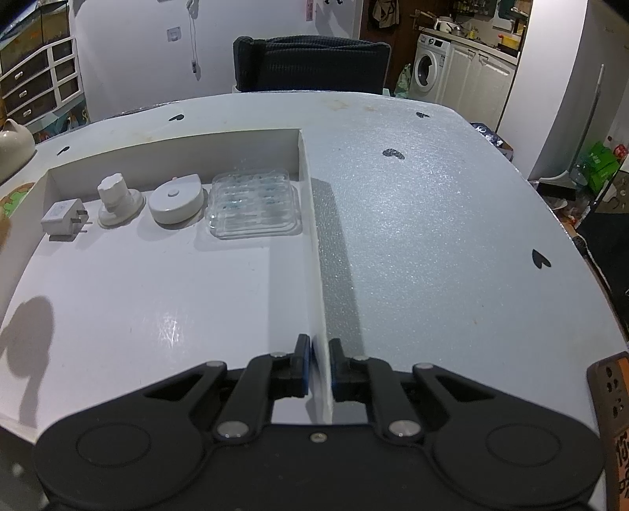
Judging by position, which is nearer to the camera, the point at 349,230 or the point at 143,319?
the point at 143,319

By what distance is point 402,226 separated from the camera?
0.243 m

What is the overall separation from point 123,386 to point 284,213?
177 mm

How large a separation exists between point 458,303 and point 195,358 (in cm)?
18.0

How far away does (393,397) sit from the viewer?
2.65 inches

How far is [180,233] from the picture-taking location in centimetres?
22.1

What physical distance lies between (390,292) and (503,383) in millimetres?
102

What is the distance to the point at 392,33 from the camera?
215.1 centimetres

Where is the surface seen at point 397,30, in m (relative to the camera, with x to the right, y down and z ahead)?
(0.775, -2.432, 2.106)

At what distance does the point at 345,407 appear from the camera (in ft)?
0.448

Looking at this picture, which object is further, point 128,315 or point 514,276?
point 514,276

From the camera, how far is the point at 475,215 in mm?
263

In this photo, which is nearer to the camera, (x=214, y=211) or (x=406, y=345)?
(x=406, y=345)

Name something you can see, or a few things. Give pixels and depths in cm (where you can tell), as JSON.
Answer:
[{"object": "white plug adapter", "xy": [63, 215]}, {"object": "flat white puck", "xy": [175, 201], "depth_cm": 22.2}, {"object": "clear plastic blister pack", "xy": [254, 206]}]

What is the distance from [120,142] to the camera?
13.63 inches

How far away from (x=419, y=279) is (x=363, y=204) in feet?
0.294

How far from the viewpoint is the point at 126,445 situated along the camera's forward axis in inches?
1.64

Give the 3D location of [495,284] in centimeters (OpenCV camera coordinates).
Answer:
(14.3, 1.0, 20.8)
